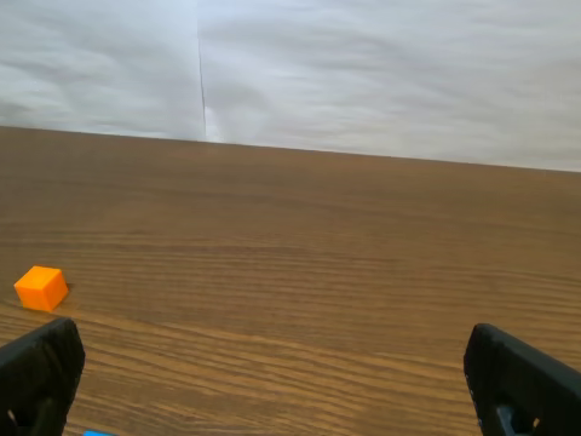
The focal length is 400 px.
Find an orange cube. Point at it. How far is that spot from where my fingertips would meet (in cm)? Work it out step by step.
Where the fingertips would meet: at (274, 344), depth ≈ 9.9 cm
Orange cube: at (41, 288), depth ≈ 32.9 cm
Ahead = object depth − fingertip depth = 32.9 − 9.9 = 23.0 cm
Right of the fingertips ≈ -19.3 cm
Down from the fingertips ≈ 2.5 cm
Straight-line distance = √(ahead² + right² + down²) = √(23.0² + (-19.3)² + 2.5²) = 30.1 cm
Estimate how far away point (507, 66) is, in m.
0.528
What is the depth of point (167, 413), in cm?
26.2
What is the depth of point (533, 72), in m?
0.526
